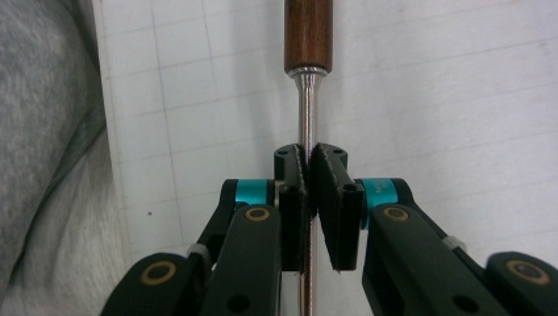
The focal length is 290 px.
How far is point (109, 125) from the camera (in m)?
0.127
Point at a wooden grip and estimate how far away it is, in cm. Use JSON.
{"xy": [308, 13], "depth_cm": 8.9}
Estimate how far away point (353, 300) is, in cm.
11.3
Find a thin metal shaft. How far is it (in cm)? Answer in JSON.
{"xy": [307, 75], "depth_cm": 9.4}
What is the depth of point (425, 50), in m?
0.123
